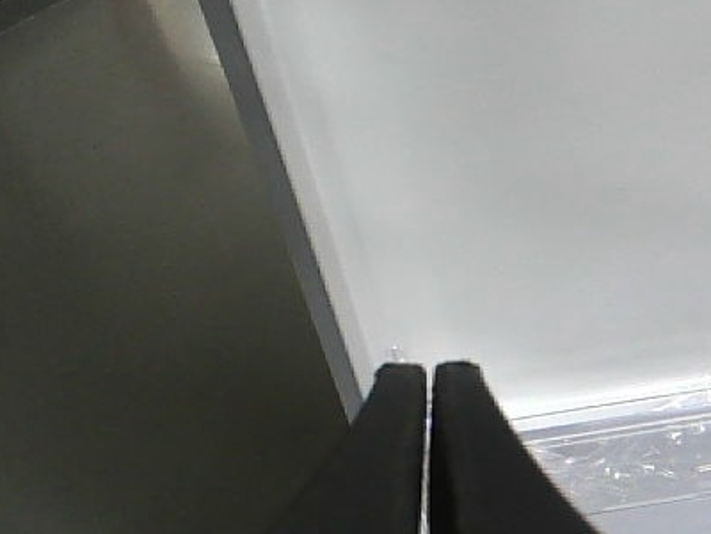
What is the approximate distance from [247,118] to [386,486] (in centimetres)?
35.8

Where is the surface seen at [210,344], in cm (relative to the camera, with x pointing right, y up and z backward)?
(-29.0, -15.4, -182.0)

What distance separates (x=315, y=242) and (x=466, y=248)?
0.318 ft

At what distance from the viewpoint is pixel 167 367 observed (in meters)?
1.806

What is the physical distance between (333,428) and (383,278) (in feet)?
3.613

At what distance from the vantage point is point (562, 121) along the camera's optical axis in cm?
44.1

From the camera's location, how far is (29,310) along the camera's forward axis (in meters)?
2.081

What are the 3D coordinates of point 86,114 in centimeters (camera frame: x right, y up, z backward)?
(-83.7, 47.9, -280.5)

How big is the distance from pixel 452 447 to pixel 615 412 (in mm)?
508

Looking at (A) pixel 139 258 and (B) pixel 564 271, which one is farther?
(A) pixel 139 258

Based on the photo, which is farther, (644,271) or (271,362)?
(271,362)

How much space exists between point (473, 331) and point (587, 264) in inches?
3.20

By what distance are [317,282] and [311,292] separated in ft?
0.058

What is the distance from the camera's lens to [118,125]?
2.691 meters

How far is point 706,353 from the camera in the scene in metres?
0.556

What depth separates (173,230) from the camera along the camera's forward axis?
217.7 centimetres

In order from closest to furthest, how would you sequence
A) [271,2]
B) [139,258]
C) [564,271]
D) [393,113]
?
[271,2] < [393,113] < [564,271] < [139,258]

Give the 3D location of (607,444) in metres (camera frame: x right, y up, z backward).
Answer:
(0.157, -0.110, -0.544)

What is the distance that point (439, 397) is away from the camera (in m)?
0.104

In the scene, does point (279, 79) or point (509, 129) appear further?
point (509, 129)

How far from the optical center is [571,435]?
1.768 ft

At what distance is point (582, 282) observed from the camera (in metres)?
0.512

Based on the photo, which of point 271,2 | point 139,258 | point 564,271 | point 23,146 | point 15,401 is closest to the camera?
point 271,2
